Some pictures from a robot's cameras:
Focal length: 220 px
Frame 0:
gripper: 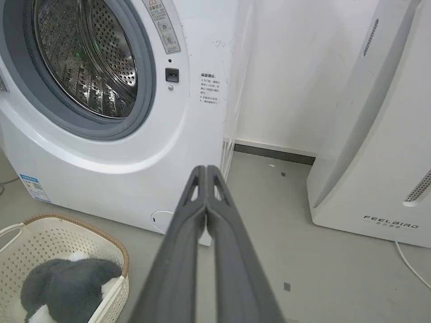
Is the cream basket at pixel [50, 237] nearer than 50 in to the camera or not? yes
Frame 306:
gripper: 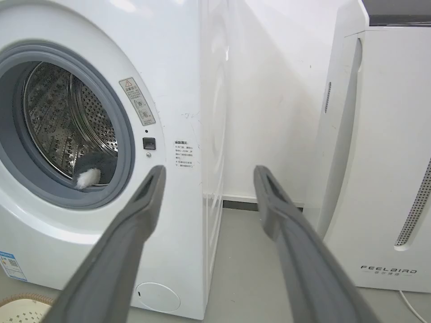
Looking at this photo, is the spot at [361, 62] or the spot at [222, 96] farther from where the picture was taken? the spot at [222, 96]
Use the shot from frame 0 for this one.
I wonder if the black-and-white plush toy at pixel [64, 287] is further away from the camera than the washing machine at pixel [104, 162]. no
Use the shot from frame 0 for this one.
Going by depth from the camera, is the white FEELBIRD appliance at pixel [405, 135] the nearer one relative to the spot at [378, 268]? yes
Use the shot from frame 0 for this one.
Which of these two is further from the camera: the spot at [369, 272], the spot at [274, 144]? the spot at [274, 144]
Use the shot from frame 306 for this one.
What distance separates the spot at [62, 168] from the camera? approximately 22.7 in
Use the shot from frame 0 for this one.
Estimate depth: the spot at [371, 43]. approximately 19.8 in
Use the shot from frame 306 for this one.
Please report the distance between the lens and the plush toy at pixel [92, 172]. approximately 22.2 in
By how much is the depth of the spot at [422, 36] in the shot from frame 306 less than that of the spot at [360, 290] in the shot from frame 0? 8.3 in
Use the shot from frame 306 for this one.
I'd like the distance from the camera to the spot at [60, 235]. approximately 20.2 in
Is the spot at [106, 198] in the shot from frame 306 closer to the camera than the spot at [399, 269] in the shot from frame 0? yes
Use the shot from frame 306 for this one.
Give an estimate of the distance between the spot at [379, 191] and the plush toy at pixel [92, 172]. approximately 27.4 in
